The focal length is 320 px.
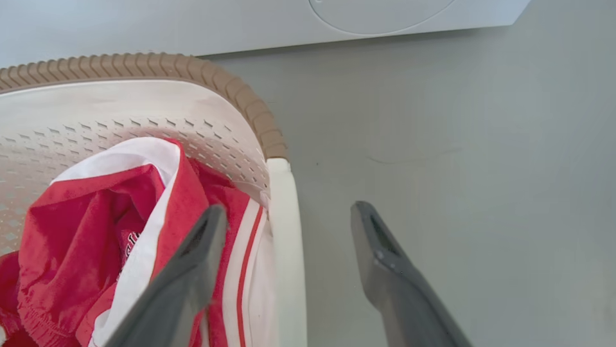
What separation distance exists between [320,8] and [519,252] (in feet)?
0.82

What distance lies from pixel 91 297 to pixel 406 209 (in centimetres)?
25.1

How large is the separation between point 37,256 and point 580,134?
43.4 cm

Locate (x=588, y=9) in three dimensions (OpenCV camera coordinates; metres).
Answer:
(0.260, -0.152, 0.293)

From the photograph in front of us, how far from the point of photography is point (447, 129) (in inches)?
11.34

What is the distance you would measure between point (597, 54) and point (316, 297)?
0.33 m

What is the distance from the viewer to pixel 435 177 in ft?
0.93

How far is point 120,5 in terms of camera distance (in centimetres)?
20.8

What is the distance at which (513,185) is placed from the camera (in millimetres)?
276

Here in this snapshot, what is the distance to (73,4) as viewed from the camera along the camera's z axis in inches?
7.97

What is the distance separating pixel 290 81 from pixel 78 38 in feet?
0.62

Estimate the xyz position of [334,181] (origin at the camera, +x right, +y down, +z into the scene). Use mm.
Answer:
(24, 7, 290)

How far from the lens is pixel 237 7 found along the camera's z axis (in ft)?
0.73

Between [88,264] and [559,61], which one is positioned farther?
[559,61]

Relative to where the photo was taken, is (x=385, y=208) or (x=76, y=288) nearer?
(x=76, y=288)

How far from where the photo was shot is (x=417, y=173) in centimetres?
28.4

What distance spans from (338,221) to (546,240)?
0.17 metres

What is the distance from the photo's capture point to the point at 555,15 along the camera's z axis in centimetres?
29.5

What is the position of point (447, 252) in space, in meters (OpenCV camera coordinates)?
(0.114, 0.065, 0.272)

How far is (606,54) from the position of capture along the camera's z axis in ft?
0.94
